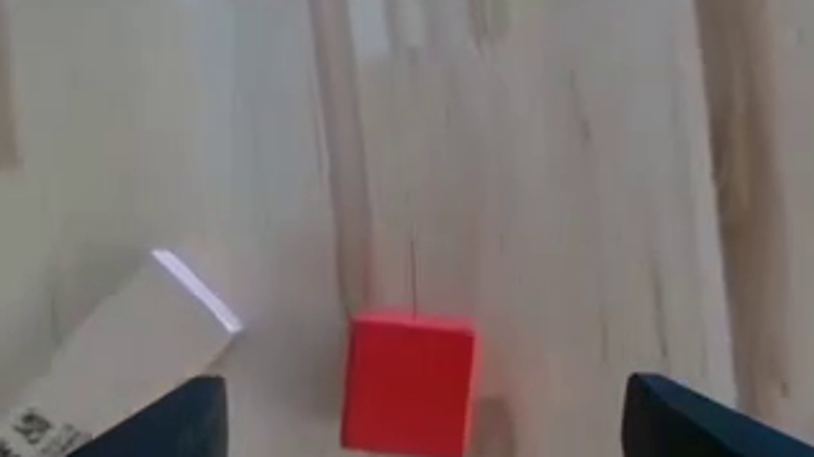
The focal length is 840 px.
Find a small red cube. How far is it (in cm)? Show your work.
Location: (409, 386)
Endpoints: (344, 381), (477, 389)
Span in pixels = sqrt((477 - 344)**2 + (389 - 381)**2) = 133 px
True span ~ 3.1 cm
Distance = focal length * true span / span in pixels = 840 * 3.1 / 133 = 19.6 cm
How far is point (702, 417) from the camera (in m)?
0.091
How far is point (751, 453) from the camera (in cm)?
8.1
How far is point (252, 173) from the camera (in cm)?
22.4
